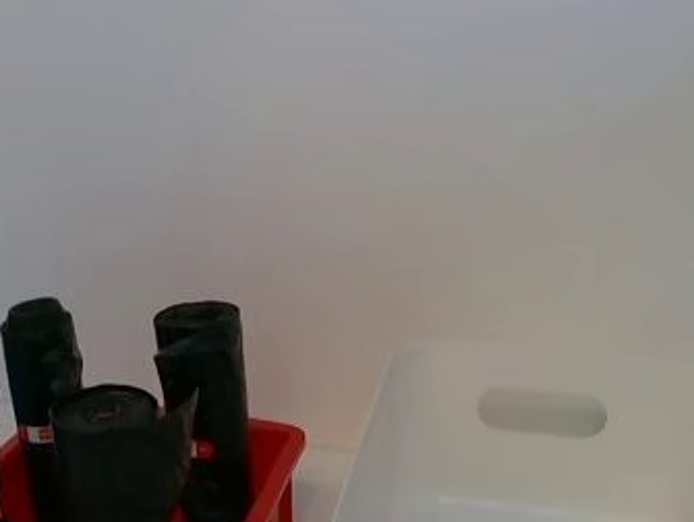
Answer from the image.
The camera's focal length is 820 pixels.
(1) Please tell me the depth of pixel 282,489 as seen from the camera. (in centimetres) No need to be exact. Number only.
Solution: 45
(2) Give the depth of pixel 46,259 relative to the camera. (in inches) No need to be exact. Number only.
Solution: 24
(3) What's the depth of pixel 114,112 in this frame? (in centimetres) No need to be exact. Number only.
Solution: 57
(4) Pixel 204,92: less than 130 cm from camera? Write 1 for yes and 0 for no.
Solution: 1
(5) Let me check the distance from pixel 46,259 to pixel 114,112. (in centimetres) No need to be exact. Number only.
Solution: 13
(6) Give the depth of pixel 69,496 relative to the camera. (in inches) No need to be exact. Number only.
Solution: 13
